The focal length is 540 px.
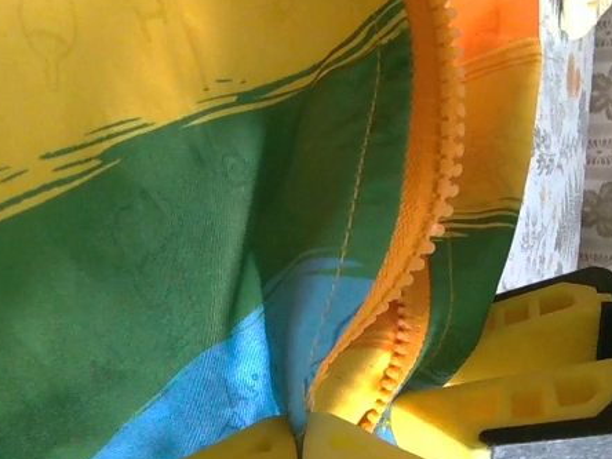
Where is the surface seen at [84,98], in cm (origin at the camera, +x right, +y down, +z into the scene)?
(-3.7, -2.2, 8.9)

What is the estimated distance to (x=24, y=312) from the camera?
0.256 feet

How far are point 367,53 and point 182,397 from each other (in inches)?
3.63

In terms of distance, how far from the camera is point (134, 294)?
0.10 m

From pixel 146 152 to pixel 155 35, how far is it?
0.073 feet

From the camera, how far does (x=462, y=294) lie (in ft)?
0.54

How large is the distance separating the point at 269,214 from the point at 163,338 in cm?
3.9

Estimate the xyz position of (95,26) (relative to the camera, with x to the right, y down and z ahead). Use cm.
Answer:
(-3.6, -3.4, 9.1)

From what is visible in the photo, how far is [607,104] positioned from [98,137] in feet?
2.29

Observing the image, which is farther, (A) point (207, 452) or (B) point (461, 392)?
(B) point (461, 392)

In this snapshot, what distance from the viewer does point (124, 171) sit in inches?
3.79

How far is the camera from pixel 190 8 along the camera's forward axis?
0.11 metres

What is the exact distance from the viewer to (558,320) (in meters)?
0.16

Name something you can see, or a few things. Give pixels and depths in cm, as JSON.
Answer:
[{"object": "orange zipper", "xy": [432, 164], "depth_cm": 13.9}]

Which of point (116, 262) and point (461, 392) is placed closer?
point (116, 262)

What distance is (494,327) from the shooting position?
0.17 metres

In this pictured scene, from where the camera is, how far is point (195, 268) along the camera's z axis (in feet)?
0.36

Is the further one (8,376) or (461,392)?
(461,392)
